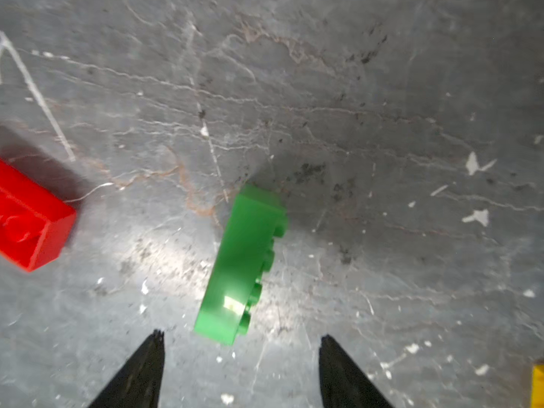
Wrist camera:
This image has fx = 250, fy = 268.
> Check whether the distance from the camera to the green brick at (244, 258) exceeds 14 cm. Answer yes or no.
no
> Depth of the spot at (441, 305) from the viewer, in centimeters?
about 14.3 cm
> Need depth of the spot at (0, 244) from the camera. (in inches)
about 4.5 in
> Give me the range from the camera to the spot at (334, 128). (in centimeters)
about 12.5 cm
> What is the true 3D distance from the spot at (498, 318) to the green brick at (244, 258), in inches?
about 5.4 in
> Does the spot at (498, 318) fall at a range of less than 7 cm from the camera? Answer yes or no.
no
